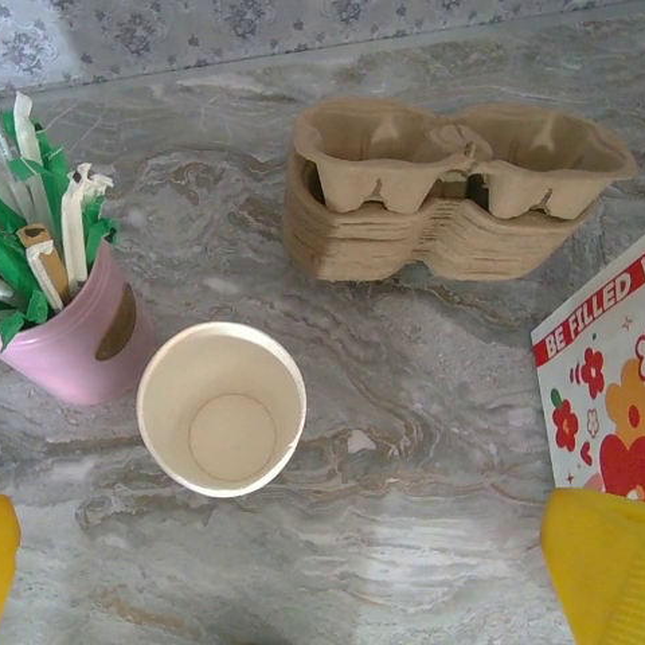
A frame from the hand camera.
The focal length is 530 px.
Input: Which way should the white paper cup near <222, 397> slide to reach the farther side edge of the photo, right or left? Answer in JSON.
Output: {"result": "right"}
Input: Which way would you flick the white paper cup near <222, 397>, left or right from the camera's view, to shrink its gap to the pink cup near <90, 352>? Answer in JSON.
Output: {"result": "left"}
Input: Is the gripper's right side, from the camera's view, the side facing the pink cup near <90, 352>? Answer in JSON.
Output: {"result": "no"}
